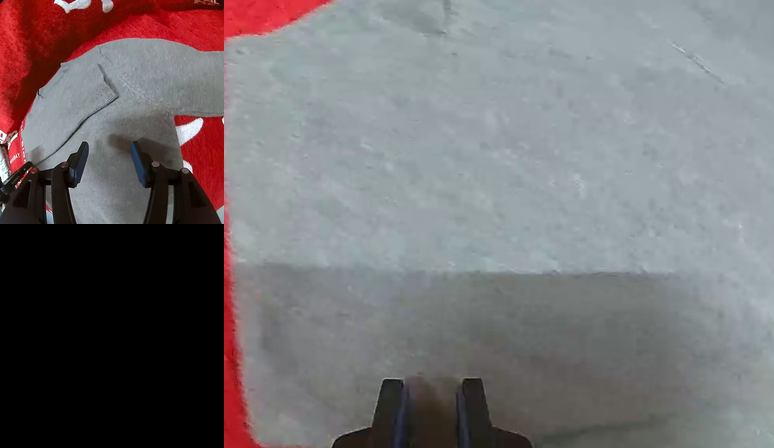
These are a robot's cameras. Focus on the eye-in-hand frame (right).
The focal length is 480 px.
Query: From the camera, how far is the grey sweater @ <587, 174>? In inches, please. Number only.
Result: 7
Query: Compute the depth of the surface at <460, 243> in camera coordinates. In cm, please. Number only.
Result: 16
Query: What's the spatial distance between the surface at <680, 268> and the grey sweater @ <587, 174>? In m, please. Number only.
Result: 0.05
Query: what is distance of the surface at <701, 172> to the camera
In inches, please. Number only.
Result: 7
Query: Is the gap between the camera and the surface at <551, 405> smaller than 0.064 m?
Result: No
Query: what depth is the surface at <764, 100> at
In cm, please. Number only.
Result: 20
